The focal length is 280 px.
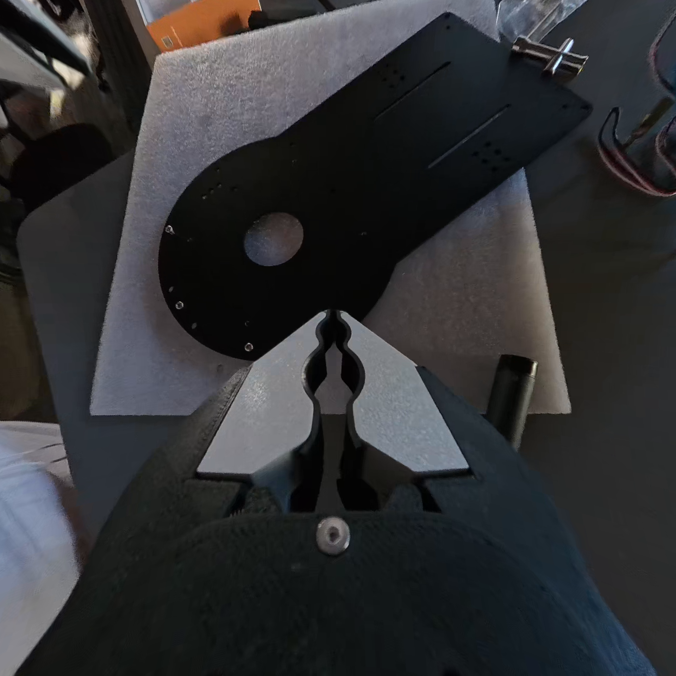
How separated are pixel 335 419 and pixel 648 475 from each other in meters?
0.151

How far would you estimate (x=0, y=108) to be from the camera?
165mm

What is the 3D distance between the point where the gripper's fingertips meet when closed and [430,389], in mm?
78

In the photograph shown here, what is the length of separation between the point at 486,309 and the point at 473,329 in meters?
0.014

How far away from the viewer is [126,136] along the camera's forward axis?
1730 millimetres

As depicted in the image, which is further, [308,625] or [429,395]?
[429,395]

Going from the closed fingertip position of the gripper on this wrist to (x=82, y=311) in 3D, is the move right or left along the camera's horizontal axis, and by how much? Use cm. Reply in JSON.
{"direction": "left", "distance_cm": 18.5}

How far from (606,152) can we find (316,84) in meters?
0.199

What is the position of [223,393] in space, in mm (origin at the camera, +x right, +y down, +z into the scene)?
(-35, 17, 86)

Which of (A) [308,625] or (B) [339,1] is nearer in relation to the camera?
(A) [308,625]

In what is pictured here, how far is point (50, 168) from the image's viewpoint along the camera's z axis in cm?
111.8

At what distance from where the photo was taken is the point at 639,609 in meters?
0.123

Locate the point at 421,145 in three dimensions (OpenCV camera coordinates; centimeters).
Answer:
(5.4, -12.5, 18.4)

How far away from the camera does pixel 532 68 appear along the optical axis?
187 millimetres

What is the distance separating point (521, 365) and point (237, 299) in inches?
6.31

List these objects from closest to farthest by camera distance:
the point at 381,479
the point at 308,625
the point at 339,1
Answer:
the point at 308,625
the point at 381,479
the point at 339,1

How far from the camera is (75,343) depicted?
202 mm

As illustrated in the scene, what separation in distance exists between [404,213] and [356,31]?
0.168m

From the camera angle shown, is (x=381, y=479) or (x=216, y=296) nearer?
(x=381, y=479)

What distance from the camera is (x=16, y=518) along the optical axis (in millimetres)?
177

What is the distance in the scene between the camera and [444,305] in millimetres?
163

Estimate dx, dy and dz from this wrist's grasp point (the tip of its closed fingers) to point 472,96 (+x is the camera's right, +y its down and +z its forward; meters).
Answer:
(0.091, -0.147, 0.034)

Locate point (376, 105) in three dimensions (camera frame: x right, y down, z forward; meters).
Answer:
(0.026, -0.161, 0.197)

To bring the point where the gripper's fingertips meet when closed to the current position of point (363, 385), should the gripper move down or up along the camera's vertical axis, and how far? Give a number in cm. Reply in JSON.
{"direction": "down", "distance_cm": 2.8}

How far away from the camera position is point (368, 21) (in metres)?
0.220

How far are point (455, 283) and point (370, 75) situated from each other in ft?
0.550

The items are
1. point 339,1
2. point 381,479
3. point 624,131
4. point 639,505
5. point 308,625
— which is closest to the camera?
point 308,625
